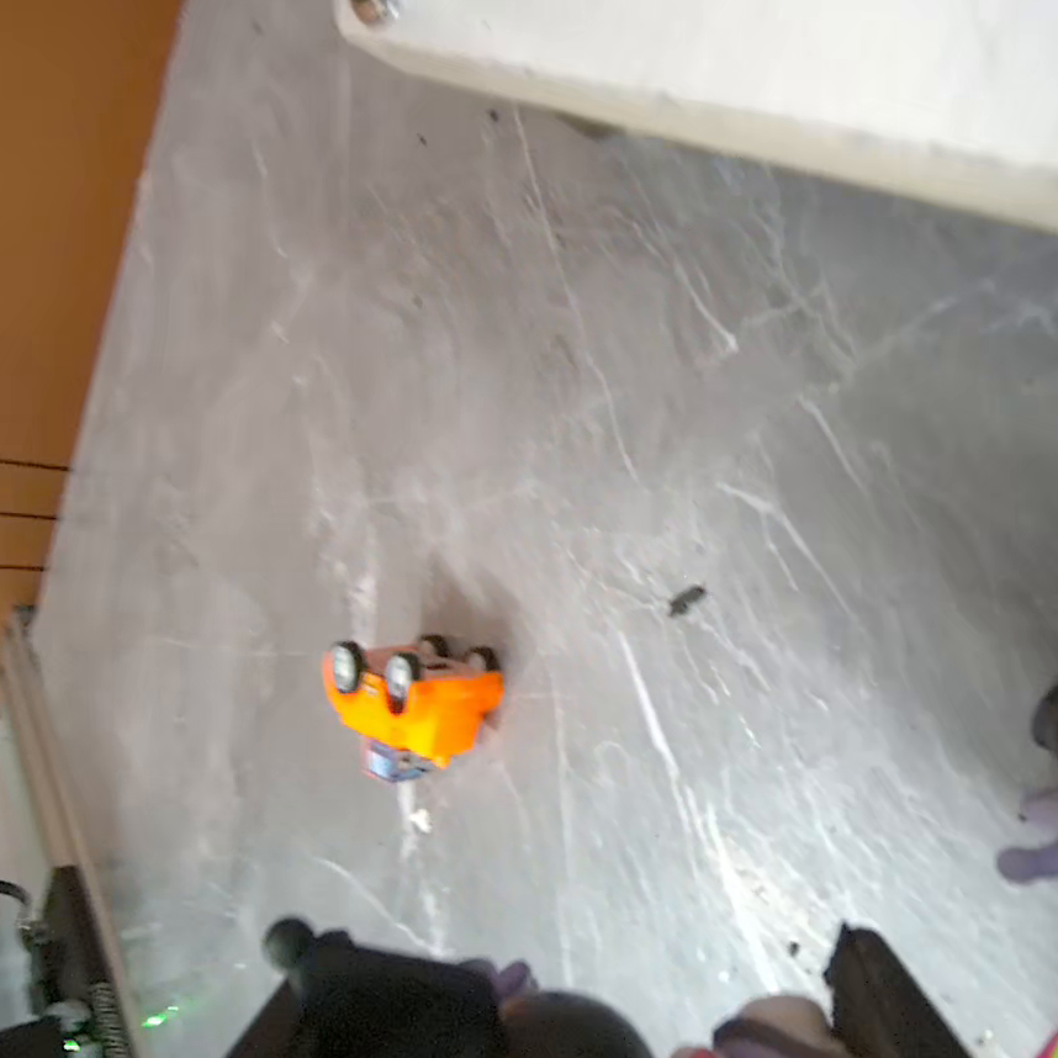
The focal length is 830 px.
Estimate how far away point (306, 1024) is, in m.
0.078
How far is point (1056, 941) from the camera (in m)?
0.127
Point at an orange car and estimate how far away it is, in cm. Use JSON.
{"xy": [414, 694], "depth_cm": 20.1}
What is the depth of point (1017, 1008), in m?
0.129
